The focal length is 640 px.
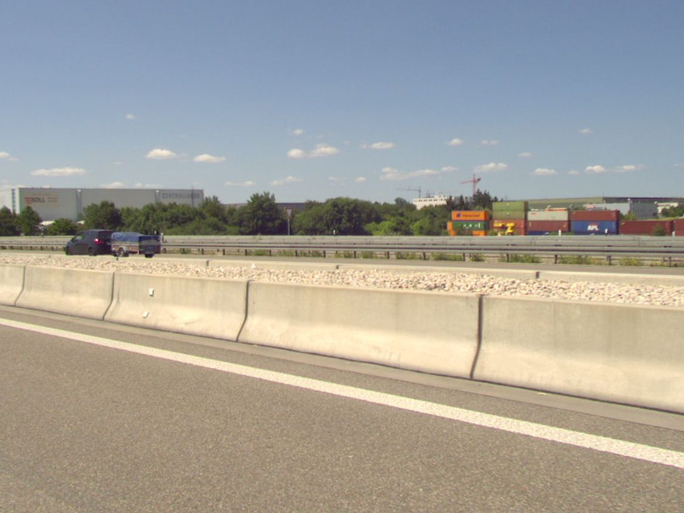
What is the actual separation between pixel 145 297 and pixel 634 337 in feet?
24.0

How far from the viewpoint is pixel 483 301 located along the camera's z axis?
644 centimetres

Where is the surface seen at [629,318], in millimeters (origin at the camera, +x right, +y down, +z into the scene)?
(2453, 514, 5574)

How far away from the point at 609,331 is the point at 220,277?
20.2 ft

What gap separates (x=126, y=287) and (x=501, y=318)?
6.72m

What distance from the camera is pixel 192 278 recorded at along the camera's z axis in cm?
949

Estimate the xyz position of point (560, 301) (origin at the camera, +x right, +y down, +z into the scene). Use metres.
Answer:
(2.00, 0.40, 5.98)

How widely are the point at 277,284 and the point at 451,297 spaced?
2557 mm

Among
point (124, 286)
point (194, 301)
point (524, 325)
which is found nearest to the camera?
point (524, 325)

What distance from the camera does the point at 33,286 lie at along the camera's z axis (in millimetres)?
12787

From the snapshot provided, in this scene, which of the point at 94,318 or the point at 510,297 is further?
the point at 94,318

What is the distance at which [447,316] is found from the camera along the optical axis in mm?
6676

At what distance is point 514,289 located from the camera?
7274 mm

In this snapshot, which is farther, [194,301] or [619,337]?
[194,301]

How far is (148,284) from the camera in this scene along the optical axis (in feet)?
33.4

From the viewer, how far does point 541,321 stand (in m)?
6.06

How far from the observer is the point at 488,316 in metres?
6.44

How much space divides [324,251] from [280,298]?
24.0 metres

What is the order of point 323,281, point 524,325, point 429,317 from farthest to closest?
point 323,281 → point 429,317 → point 524,325

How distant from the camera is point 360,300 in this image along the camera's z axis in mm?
7428

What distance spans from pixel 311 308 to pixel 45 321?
5.34m

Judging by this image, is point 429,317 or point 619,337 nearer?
point 619,337

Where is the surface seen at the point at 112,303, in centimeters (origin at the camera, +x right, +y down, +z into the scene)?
(-390, 77, 1084)
